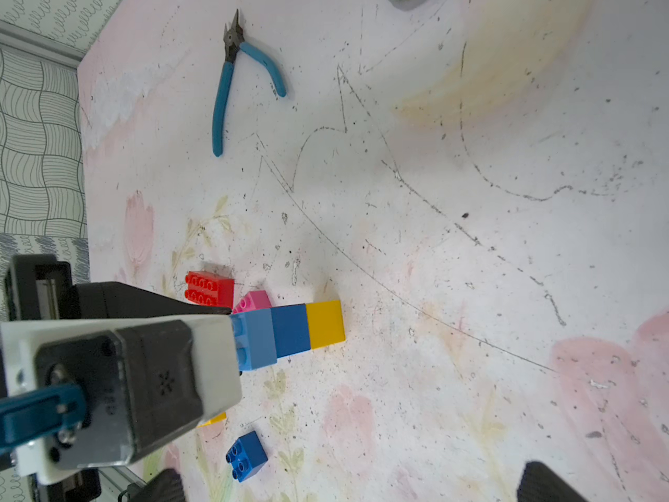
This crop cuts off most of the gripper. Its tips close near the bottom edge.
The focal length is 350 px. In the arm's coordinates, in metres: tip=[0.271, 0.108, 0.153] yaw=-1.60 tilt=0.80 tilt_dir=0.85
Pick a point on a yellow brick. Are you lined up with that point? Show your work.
Yellow brick: pixel (326, 324)
Where the gripper would land if lowered straight down: (499, 382)
Error right in the picture ≈ -0.120 m
Error up in the picture ≈ 0.026 m
Picture right, in the arm's axes = (cos(yaw), sin(yaw)) = (cos(-1.60), sin(-1.60)) = (-0.029, -1.000)
Picture up, in the arm's axes = (-sin(yaw), cos(yaw)) = (1.000, -0.029)
Move = error right × picture right + error up × picture up = -0.120 × (-0.029, -1.000) + 0.026 × (1.000, -0.029) = (0.029, 0.119) m
Goal = tip + move = (0.271, 0.108) + (0.029, 0.119) = (0.300, 0.227) m
Distance to move = √(0.029² + 0.119²) = 0.122 m
Lined up (within 0.02 m)? 0.122 ≥ 0.02, so no
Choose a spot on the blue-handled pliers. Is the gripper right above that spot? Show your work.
Blue-handled pliers: pixel (235, 42)
Where the gripper would land if lowered straight down: (499, 382)
Error right in the picture ≈ -0.240 m
Error up in the picture ≈ 0.276 m
Picture right, in the arm's axes = (cos(yaw), sin(yaw)) = (cos(-1.60), sin(-1.60)) = (-0.029, -1.000)
Picture up, in the arm's axes = (-sin(yaw), cos(yaw)) = (1.000, -0.029)
Move = error right × picture right + error up × picture up = -0.240 × (-0.029, -1.000) + 0.276 × (1.000, -0.029) = (0.283, 0.232) m
Goal = tip + move = (0.271, 0.108) + (0.283, 0.232) = (0.554, 0.340) m
Distance to move = √(0.283² + 0.232²) = 0.366 m
Lined up (within 0.02 m)? 0.366 ≥ 0.02, so no
